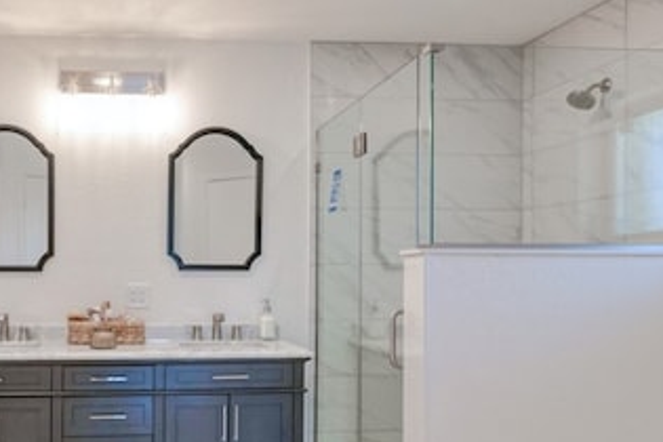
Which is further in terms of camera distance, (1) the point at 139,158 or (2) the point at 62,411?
(1) the point at 139,158

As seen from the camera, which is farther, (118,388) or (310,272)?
(310,272)

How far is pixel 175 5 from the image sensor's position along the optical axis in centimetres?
317

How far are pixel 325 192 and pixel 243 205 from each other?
1.33ft

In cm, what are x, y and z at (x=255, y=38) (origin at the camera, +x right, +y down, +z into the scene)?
(-38, -87, 365)

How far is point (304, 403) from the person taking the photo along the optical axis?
327 cm

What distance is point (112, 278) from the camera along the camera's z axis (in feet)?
11.3

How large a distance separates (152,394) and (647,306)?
1.82 m

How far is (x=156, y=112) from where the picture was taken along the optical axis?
3553mm

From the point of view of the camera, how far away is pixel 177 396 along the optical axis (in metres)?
2.89

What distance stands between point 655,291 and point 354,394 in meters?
1.41

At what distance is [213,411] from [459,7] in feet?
6.65

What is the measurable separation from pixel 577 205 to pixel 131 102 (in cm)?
210

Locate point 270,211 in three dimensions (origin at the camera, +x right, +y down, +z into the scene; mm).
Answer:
(-310, -42, 3643)

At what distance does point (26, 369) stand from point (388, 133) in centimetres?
173

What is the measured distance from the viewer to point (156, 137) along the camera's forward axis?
11.6 feet

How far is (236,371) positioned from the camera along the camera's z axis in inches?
117

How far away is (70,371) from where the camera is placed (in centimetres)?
281

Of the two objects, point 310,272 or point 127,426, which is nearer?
point 127,426

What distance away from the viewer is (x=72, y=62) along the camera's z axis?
346 centimetres

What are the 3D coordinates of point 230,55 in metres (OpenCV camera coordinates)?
(-0.50, -0.80, 3.66)
